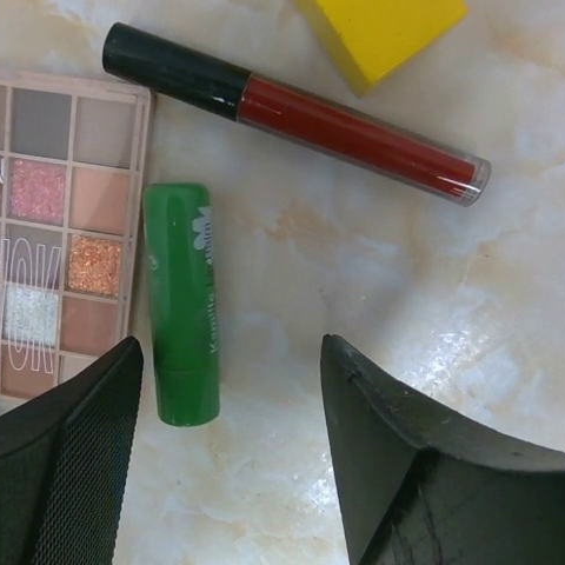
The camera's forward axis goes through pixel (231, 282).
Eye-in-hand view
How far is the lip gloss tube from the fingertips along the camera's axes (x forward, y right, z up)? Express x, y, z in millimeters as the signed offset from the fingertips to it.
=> (-20, -3, 69)
